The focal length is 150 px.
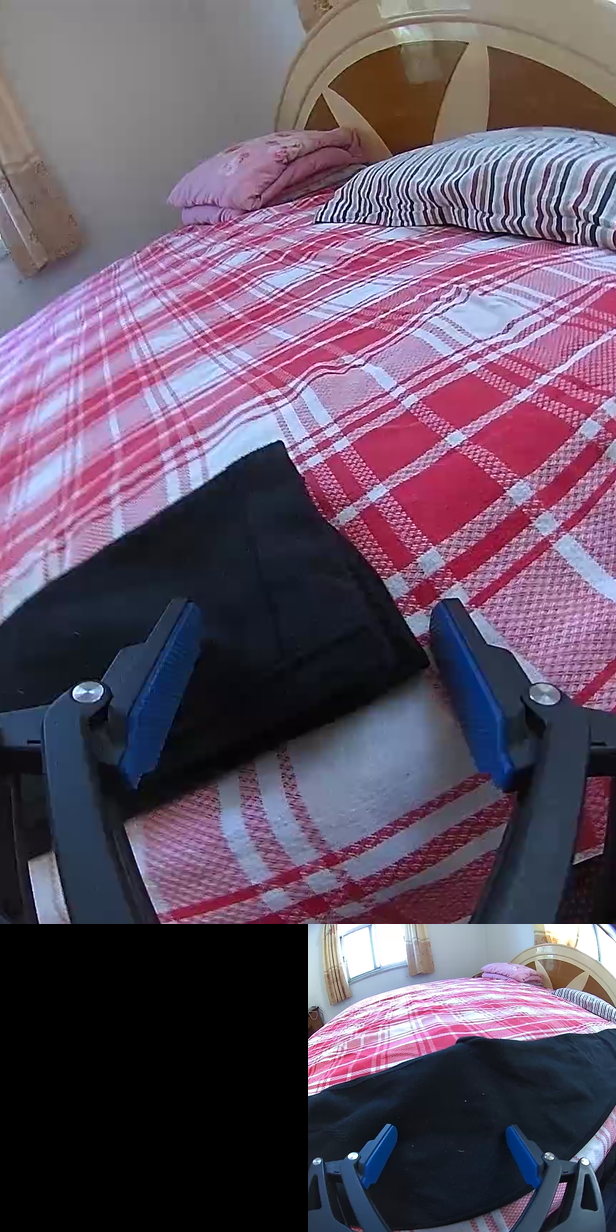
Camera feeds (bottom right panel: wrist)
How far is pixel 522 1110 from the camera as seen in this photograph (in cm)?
12.5

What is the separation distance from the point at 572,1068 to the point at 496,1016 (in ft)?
0.651

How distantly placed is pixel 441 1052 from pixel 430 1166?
0.117 meters

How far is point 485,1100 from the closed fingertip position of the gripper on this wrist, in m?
0.039

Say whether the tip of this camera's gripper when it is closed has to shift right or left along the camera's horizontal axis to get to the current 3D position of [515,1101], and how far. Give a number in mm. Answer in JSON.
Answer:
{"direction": "right", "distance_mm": 62}

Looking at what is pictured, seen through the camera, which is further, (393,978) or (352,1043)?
(393,978)

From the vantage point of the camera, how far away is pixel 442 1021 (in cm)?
27.6

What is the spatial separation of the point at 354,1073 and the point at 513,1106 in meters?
0.202

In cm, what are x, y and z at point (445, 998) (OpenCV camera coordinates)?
(-5.0, -27.5, 44.6)

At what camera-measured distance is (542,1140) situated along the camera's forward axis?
10.4 cm

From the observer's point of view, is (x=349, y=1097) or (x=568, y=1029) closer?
(x=349, y=1097)

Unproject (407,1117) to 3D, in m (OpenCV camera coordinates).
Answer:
(-0.045, 0.033, 0.111)

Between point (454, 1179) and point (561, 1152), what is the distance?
0.097m

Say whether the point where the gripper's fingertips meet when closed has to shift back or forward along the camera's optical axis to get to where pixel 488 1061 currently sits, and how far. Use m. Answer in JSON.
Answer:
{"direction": "forward", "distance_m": 0.027}

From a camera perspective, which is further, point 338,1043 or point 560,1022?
point 560,1022

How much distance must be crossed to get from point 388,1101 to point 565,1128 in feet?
0.563

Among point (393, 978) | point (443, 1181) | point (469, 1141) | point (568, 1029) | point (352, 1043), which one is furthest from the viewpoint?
point (393, 978)

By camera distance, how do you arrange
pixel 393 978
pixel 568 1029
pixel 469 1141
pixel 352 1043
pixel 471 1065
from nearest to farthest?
pixel 469 1141 → pixel 471 1065 → pixel 352 1043 → pixel 568 1029 → pixel 393 978

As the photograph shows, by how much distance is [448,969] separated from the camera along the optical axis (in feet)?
5.754

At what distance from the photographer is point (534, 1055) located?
170 millimetres

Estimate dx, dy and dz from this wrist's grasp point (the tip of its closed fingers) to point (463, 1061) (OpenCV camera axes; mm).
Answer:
(12, -59, 24)

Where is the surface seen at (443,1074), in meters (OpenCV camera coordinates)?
(-0.018, -0.003, 0.142)

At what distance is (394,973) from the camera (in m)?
1.539

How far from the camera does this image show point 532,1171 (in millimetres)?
64

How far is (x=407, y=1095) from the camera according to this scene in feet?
0.407

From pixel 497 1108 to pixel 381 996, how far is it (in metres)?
1.133

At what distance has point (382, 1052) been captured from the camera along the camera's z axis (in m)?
0.197
